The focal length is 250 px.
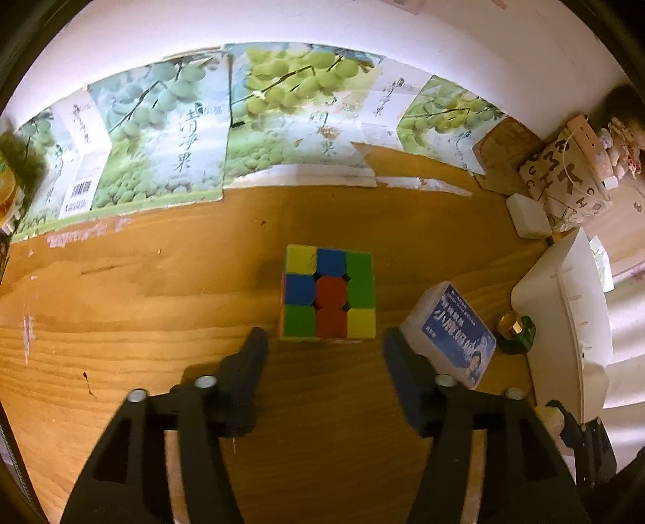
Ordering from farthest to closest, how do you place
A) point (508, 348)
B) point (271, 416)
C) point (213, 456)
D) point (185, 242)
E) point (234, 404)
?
point (508, 348), point (185, 242), point (271, 416), point (234, 404), point (213, 456)

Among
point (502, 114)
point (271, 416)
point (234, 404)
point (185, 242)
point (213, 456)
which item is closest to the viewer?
point (213, 456)

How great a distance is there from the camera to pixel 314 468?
148 millimetres

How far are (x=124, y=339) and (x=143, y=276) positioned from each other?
5.5cm

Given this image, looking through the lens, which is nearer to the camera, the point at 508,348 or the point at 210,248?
the point at 210,248

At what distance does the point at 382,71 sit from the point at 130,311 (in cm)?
32.7

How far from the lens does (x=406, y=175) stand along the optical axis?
263 millimetres

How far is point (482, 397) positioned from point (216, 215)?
8.53 inches

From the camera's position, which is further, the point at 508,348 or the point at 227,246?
the point at 508,348

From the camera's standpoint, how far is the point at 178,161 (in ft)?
0.660

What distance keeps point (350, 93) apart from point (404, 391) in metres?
0.277

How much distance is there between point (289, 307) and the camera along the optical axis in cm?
13.2

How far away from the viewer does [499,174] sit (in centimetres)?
32.9

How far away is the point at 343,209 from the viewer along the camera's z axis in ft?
0.741

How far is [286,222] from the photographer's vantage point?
208 millimetres

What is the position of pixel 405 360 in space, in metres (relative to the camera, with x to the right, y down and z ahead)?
(0.033, 0.036, 0.090)

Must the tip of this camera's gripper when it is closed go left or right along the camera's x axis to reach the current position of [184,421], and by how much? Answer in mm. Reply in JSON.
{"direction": "left", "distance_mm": 40}

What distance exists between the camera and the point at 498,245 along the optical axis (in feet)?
0.888

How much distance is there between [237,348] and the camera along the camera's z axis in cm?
16.8

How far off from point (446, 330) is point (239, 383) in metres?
0.159

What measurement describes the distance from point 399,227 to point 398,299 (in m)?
0.072

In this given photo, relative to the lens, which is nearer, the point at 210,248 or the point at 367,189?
the point at 210,248

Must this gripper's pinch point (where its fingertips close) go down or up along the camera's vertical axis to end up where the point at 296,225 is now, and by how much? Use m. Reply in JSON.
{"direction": "up", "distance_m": 0.072}

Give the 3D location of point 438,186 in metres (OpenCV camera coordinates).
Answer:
(0.143, -0.104, 0.272)

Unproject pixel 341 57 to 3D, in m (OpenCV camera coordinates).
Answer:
(0.017, -0.205, 0.175)

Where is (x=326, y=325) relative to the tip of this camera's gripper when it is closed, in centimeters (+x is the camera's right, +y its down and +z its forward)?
(0.2, -0.4, 0.3)

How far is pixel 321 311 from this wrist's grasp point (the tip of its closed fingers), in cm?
1.3
